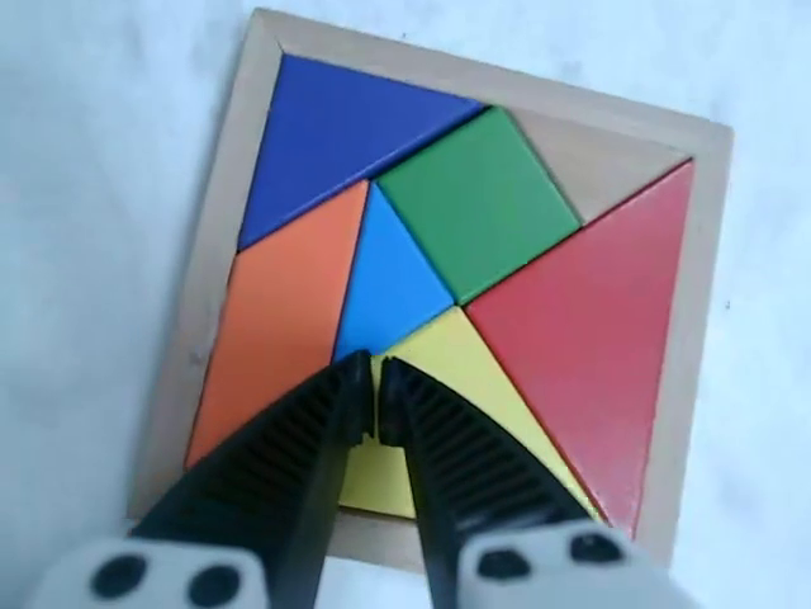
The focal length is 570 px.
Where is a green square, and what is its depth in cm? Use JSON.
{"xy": [480, 204], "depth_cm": 13.9}
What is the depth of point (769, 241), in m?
0.143
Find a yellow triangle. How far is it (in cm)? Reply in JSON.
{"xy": [469, 368], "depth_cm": 13.7}
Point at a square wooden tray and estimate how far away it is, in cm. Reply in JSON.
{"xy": [684, 319], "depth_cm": 14.1}
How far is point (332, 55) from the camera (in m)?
0.139
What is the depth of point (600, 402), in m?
0.139
